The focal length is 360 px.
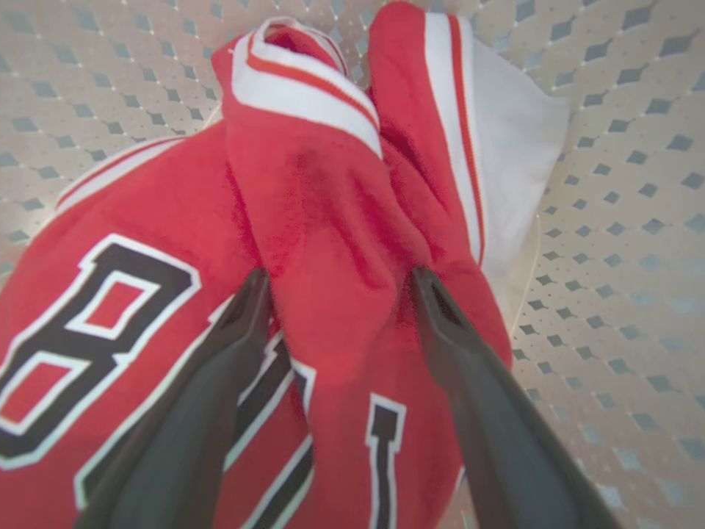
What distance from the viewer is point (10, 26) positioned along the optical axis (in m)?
0.099

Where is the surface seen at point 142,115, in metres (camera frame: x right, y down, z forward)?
(-0.095, -0.068, 0.158)

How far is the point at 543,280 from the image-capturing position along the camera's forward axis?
5.70 inches

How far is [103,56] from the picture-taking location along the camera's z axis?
129 mm

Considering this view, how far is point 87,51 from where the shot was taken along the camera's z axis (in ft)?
0.402

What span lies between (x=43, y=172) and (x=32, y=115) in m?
0.023

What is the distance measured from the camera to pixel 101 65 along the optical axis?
0.130 meters

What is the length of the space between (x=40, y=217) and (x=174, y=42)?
0.091 meters

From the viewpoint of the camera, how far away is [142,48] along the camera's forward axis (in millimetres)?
139

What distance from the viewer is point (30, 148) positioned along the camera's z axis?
0.411 ft

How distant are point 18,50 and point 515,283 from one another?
20.1cm

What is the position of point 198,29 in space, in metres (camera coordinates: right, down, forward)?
(-0.066, -0.101, 0.147)

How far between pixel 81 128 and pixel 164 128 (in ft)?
0.128

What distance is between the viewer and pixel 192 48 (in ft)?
0.504

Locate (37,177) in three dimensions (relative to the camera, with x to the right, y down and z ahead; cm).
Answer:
(-12.2, -3.4, 13.3)

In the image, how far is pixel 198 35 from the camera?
15.0cm
